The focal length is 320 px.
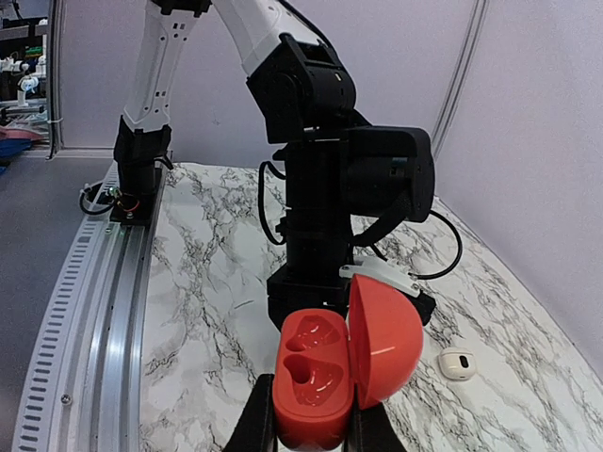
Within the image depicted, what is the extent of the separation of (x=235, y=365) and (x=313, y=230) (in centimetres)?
17.0

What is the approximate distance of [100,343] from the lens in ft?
0.95

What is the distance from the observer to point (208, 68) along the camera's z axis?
2.129 ft

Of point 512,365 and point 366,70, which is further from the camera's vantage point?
point 366,70

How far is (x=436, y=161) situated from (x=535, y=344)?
63.1 centimetres

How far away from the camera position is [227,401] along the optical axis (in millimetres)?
277

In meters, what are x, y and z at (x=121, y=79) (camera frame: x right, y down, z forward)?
(-0.381, -0.319, 0.599)

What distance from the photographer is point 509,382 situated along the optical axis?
1.139ft

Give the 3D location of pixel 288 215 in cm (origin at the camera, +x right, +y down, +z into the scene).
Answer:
(-0.4, -0.7, 27.7)

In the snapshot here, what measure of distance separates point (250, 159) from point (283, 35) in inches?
22.56

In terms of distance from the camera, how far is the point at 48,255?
0.37 meters

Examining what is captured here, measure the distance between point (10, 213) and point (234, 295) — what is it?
1.399 ft

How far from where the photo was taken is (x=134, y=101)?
415mm

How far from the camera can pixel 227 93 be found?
69.4 cm

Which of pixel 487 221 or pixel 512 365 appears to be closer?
pixel 512 365

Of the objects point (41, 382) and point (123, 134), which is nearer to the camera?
point (41, 382)

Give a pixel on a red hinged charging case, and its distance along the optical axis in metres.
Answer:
(311, 381), 0.079 metres

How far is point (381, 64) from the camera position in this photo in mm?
740
